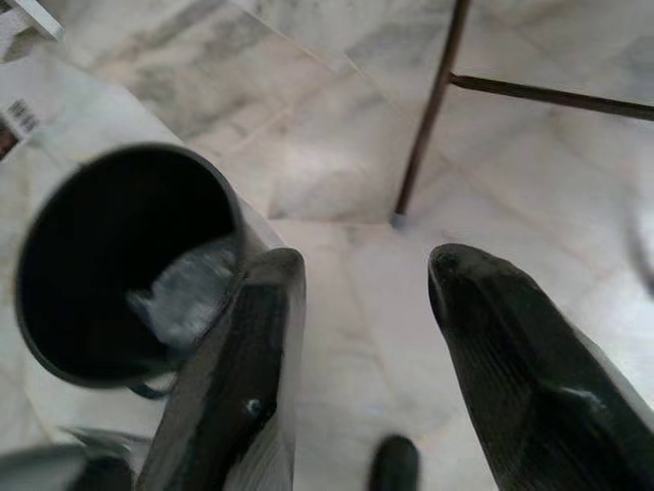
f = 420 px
Measured from the camera, the surface at 109,95 is 95 cm away.
Taking depth into account, the surface at 181,57 and the surface at 623,29 are 95 cm apart.
Of the surface at 84,26 and the surface at 379,432, the one in front from the camera's view is the surface at 379,432.
The camera is separated from the surface at 220,119 by 88 cm.
The distance of the surface at 84,26 from the surface at 45,237 is about 76 cm.
The camera sees the surface at 45,237 at a depth of 52 cm.
